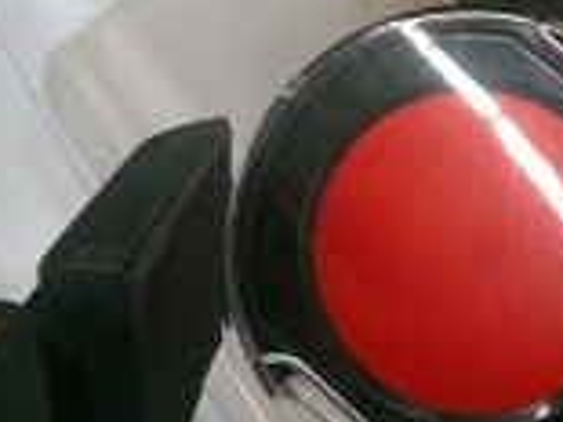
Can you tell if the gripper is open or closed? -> I can't tell for sure, because only one dark finger-like part is clearly visible at the left.
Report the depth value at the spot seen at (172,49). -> 192 millimeters
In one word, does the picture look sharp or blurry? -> Blurry
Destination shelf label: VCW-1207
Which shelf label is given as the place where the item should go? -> The item should go to the shelf labelled VCW-1207.
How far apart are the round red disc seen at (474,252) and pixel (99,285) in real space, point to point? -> 37 millimeters
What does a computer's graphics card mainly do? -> It mainly handles the calculations needed to draw images and video on a screen.
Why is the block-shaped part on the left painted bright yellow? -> It isn't yellow; the block-shaped part on the left is dark, close to black.
